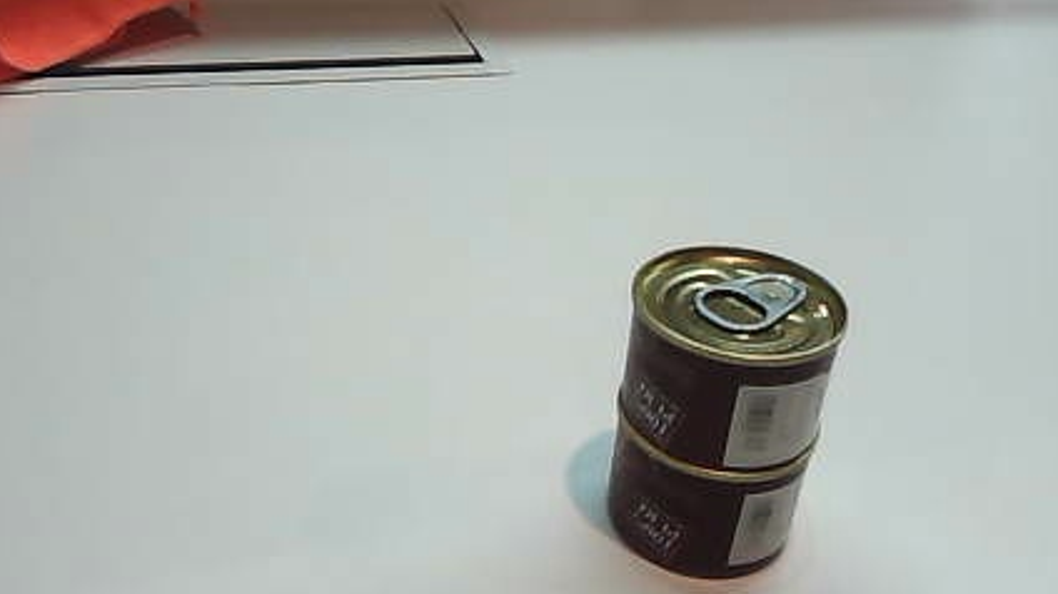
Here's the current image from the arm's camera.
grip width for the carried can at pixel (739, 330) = 48 mm.
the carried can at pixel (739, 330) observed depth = 273 mm.
